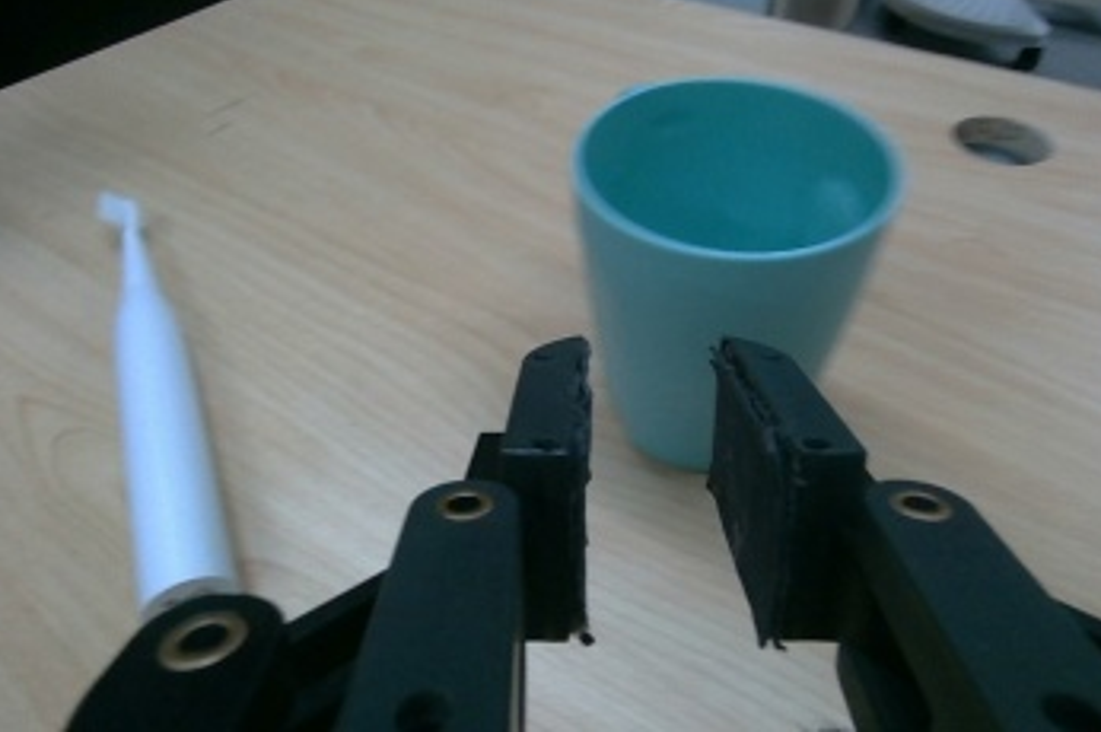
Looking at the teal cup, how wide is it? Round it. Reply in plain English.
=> I'd estimate 3 in.
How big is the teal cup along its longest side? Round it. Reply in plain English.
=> close to 5 in
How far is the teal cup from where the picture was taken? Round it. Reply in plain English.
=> 6 in or so.
